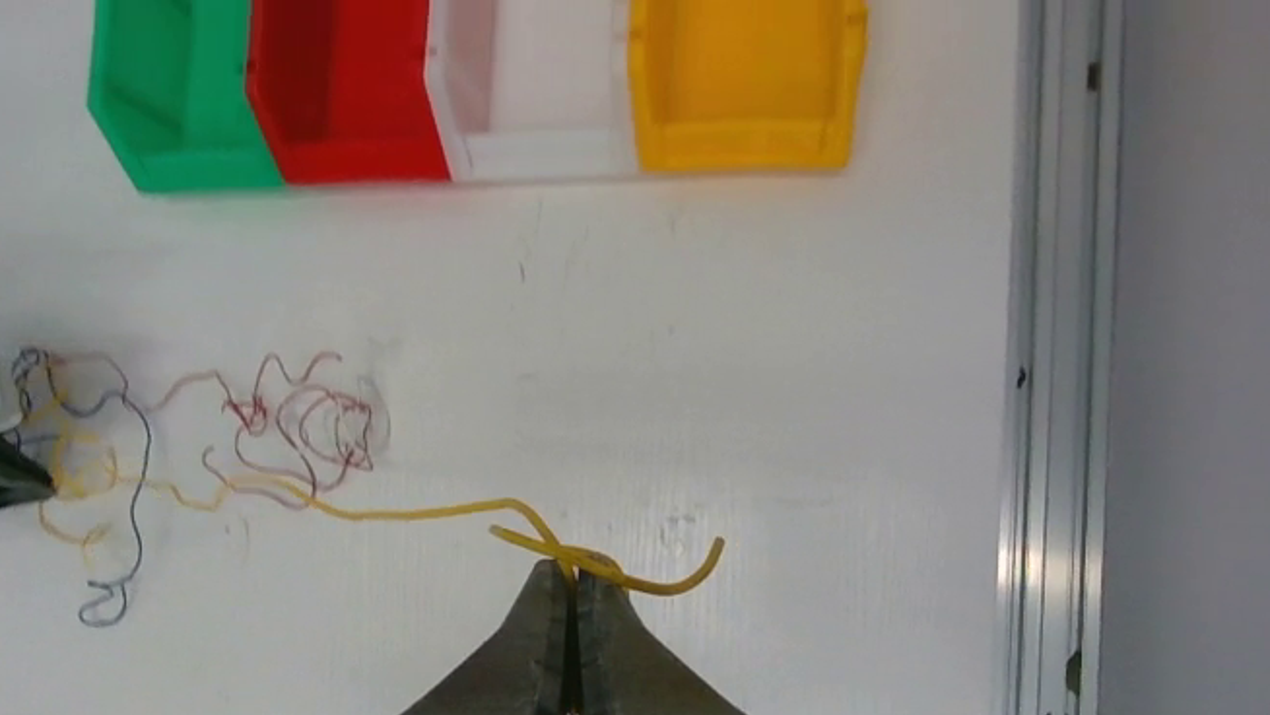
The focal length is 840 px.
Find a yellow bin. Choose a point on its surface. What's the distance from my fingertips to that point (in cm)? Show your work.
Where the fingertips would meet: pixel (574, 574), depth ≈ 14.9 cm
Yellow bin: pixel (742, 67), depth ≈ 50.8 cm
Ahead = object depth − fingertip depth = 50.8 − 14.9 = 35.9 cm
Right of the fingertips ≈ 9.9 cm
Down from the fingertips ≈ -26.6 cm
Total distance = √(ahead² + right² + down²) = √(35.9² + 9.9² + (-26.6)²) = 45.8 cm
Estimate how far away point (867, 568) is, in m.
0.483
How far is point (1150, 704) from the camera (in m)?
0.410
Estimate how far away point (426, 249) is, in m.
0.562
